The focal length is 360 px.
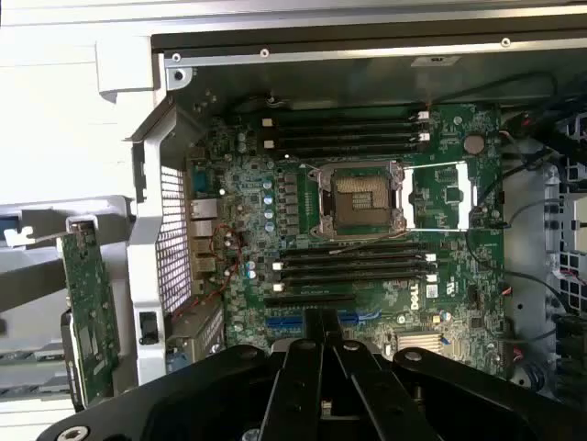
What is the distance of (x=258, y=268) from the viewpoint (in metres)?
0.359

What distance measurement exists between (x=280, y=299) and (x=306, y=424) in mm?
288

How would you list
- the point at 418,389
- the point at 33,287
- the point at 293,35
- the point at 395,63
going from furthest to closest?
the point at 33,287 → the point at 395,63 → the point at 293,35 → the point at 418,389

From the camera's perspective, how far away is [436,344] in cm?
35.9

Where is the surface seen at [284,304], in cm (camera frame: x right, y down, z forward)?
(-0.8, 7.9, 35.9)

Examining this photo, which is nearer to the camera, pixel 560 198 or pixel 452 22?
pixel 452 22

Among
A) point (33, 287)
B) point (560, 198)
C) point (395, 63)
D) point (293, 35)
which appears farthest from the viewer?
point (560, 198)

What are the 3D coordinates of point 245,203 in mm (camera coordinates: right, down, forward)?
(-47, -21, 355)

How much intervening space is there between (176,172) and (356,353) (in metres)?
0.238

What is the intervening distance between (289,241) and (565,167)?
11.06 inches

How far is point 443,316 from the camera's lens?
14.17 inches

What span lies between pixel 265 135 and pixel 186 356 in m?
0.205

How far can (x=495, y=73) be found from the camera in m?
0.269

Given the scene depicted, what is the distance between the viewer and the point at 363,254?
35.6 cm

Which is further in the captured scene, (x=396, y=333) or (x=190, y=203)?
(x=396, y=333)

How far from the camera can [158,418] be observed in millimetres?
78

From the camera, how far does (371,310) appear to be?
1.183 feet

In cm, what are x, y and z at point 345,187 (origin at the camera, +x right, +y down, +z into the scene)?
(5.1, -3.6, 35.2)

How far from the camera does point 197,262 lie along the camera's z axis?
341 millimetres

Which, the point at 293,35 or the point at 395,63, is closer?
the point at 293,35

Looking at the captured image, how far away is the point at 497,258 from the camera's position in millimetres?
358

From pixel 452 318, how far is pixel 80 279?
352 millimetres

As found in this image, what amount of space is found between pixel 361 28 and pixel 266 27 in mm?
54
